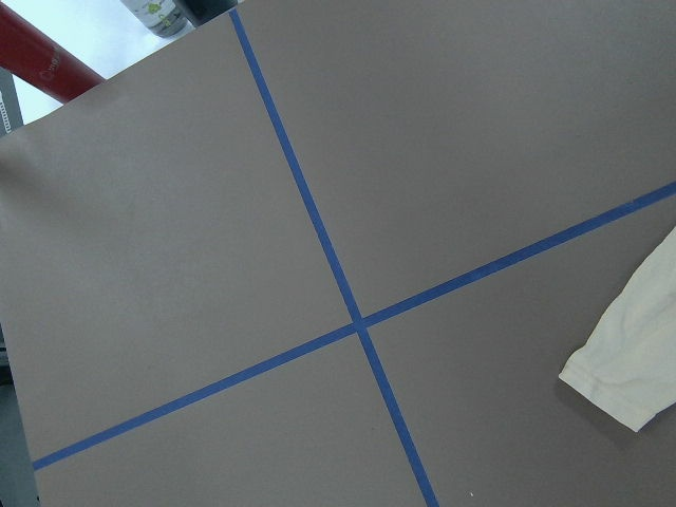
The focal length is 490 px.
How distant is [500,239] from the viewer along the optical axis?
0.456 meters

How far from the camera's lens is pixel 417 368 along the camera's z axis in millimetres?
454

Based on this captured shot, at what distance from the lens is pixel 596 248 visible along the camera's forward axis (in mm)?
435

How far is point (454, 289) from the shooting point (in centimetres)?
45.8

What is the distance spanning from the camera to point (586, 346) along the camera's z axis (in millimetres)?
416

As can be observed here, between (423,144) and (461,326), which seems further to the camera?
(423,144)

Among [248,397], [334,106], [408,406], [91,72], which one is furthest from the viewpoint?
[91,72]

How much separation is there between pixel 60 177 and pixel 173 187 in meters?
0.158

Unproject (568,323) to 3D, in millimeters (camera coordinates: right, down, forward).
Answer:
(201, 59, 430)

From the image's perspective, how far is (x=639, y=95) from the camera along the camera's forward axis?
1.471ft

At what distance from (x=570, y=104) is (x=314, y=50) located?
0.887 ft

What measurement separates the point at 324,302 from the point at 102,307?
25.6 cm

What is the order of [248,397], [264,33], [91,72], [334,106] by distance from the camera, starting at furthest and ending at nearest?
[91,72], [264,33], [334,106], [248,397]

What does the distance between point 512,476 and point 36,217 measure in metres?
0.591

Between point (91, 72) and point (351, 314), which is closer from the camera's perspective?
point (351, 314)

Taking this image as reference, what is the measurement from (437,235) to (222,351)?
0.808ft

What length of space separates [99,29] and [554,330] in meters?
0.763

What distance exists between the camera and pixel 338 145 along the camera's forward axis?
0.513 m

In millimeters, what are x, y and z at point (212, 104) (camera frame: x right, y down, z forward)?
(-143, -173, 559)

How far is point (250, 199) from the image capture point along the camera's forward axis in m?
0.526

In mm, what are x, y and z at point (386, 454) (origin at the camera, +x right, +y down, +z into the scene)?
(43, 181, 447)

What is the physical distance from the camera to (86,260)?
0.563 meters

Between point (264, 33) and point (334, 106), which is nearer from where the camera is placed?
point (334, 106)
